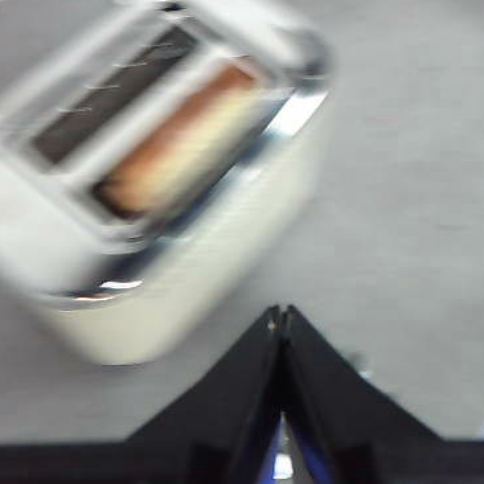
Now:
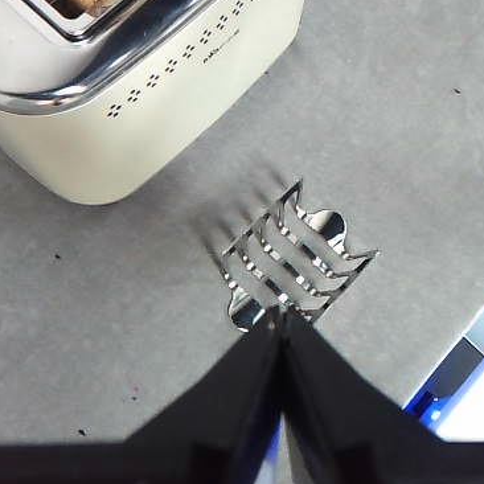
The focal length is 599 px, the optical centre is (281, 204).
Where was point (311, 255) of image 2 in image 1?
hidden
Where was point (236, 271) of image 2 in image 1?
hidden
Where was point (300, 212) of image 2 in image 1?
hidden
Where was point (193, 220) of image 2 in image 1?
hidden
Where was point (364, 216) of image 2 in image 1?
[374, 353]
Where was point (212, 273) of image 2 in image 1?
hidden
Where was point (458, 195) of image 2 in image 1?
[462, 325]
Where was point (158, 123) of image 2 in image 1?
[187, 292]
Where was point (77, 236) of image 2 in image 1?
[115, 393]
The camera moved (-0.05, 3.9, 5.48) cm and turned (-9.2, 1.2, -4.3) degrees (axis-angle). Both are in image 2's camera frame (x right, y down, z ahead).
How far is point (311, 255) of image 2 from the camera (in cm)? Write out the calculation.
Same point in image 1: hidden, so can't triangulate
Depth by eye ≈ 45.9 cm
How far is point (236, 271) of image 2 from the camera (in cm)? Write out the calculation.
Same point in image 1: hidden, so can't triangulate
Depth by eye ≈ 44.9 cm
